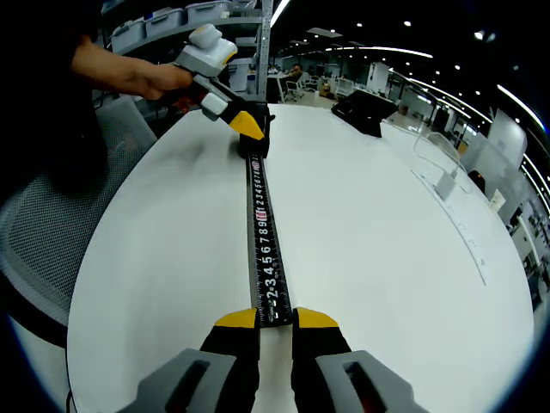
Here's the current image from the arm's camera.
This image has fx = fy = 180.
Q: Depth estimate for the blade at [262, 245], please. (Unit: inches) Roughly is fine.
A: 6
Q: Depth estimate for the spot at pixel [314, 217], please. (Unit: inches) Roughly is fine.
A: 8
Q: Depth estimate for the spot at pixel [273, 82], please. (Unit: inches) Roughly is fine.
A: 122
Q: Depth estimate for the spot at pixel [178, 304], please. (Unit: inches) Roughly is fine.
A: 5
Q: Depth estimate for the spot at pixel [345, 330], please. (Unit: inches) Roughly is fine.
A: 5
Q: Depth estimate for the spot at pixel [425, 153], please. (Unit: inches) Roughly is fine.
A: 18
